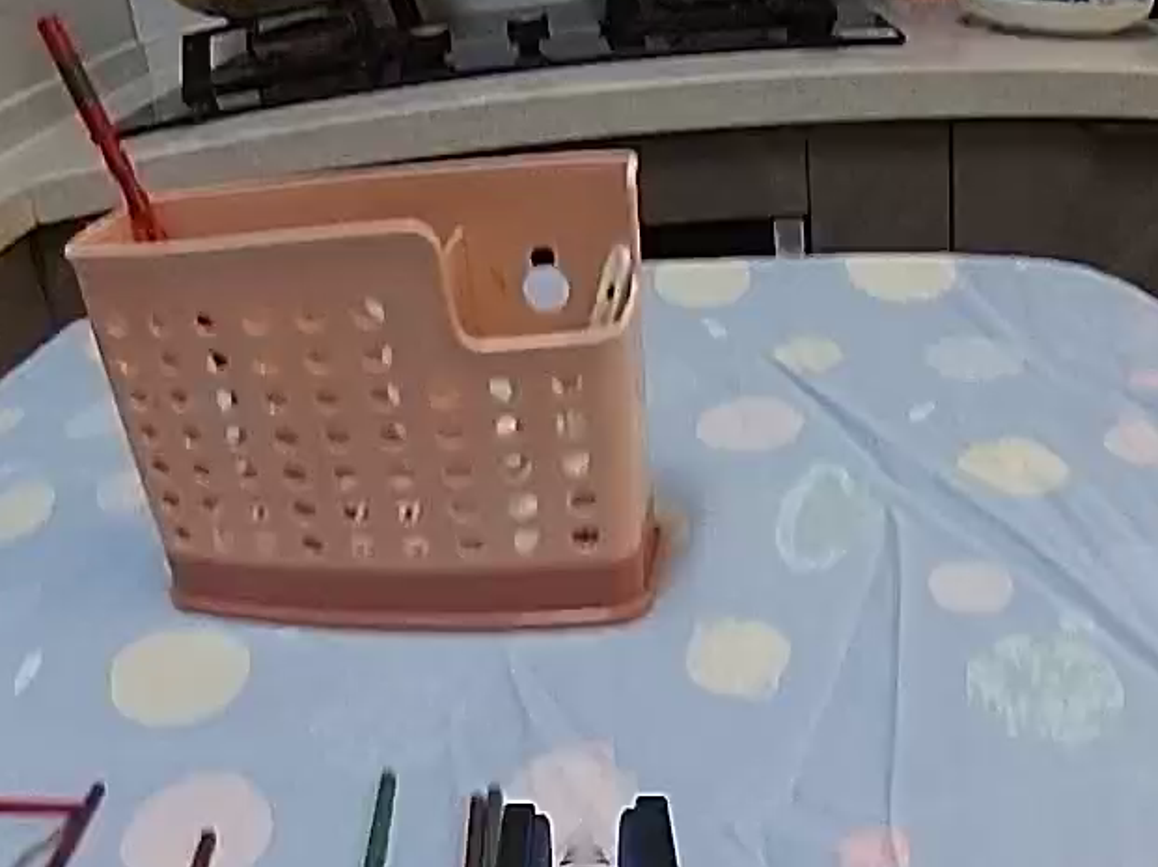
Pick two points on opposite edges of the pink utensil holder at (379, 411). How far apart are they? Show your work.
Physical span ~ 15.8 cm
Edge pixels: (349, 174), (376, 625)
Apparent span = sqrt((376 - 349)**2 + (625 - 174)**2) = 452 px
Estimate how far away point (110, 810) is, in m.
0.34
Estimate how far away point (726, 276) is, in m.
0.62
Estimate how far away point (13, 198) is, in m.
0.89
